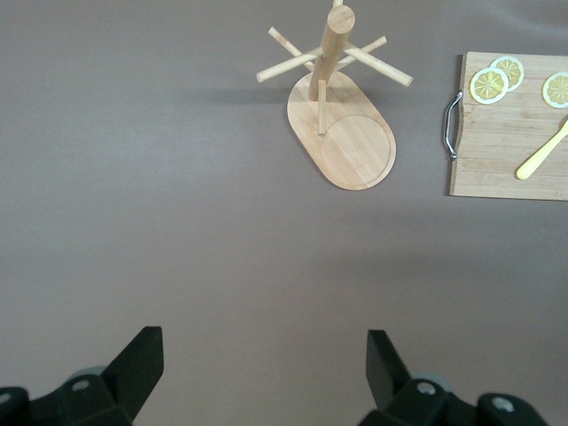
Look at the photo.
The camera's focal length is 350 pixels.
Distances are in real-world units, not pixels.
1. Determine the distance from the spot at pixel (495, 321) to the spot at pixel (187, 369). Reply in plain English.
approx 583 millimeters
2. How far would I have to move to get from the spot at pixel (279, 169) to the spot at pixel (269, 404) in a straight line? Reply in plain English.
I'd say 443 millimeters.
3. how far away is the spot at pixel (199, 91) from the camera in this shot
Reply in plain English.
It's 596 millimeters away.
4. What's the distance from my viewpoint to the spot at pixel (187, 369)? Reply in plain English.
The depth is 648 millimeters.
